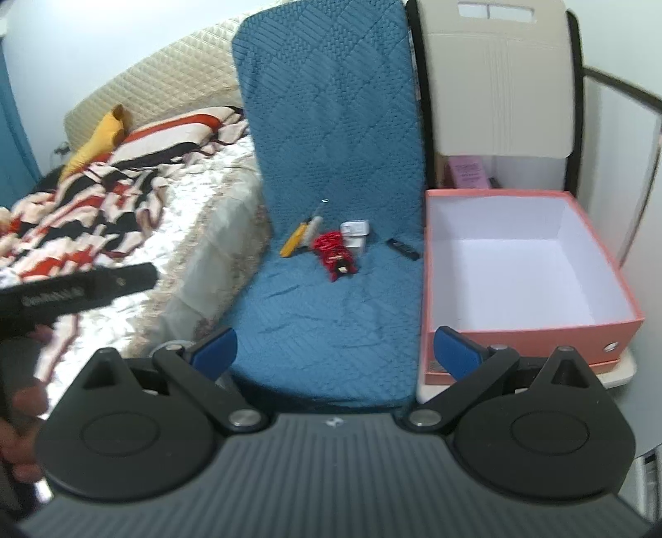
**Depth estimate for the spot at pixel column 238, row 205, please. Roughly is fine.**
around 65cm

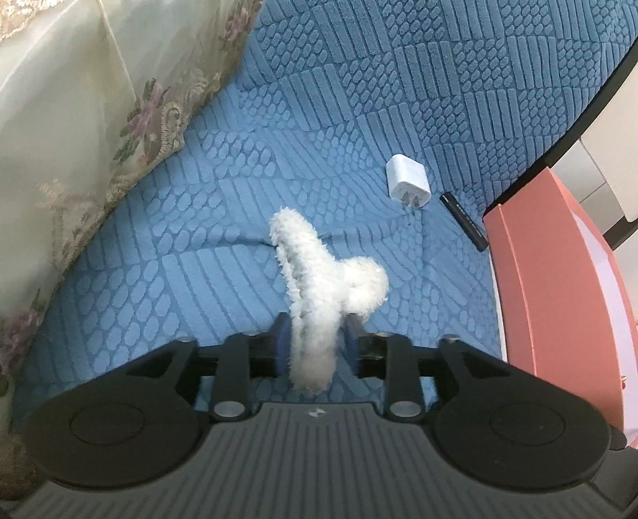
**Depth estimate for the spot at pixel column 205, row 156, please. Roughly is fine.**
around 22cm

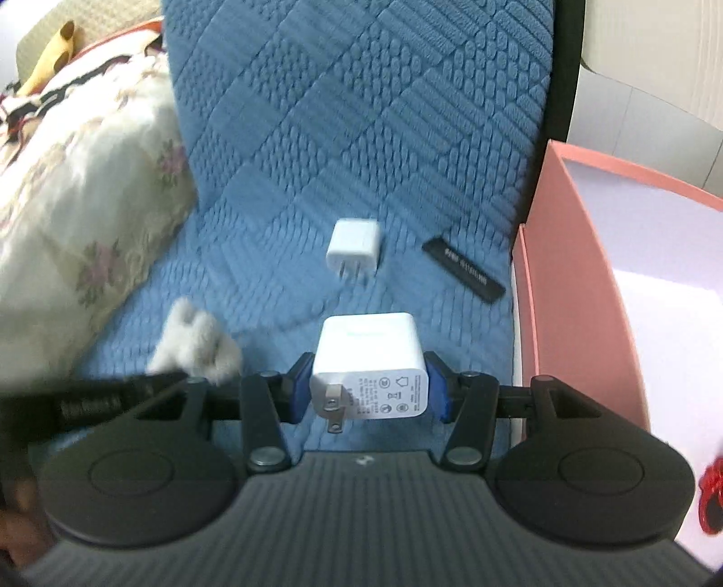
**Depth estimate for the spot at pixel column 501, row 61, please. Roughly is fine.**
around 19cm

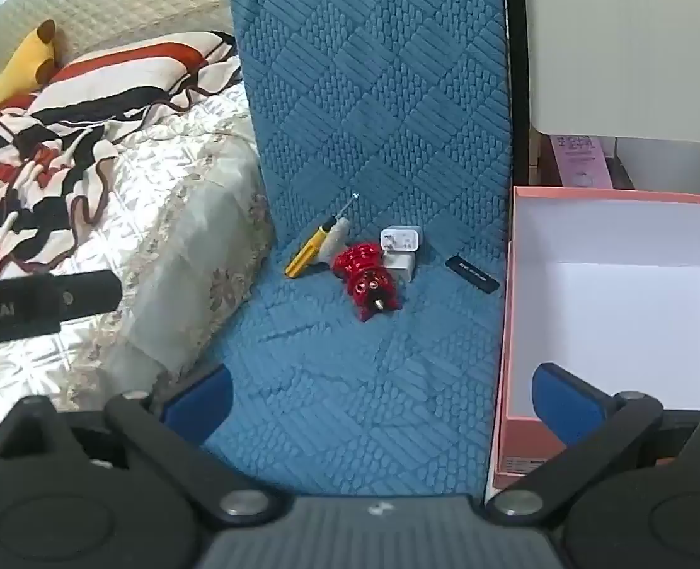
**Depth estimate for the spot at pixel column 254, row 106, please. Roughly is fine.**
around 61cm

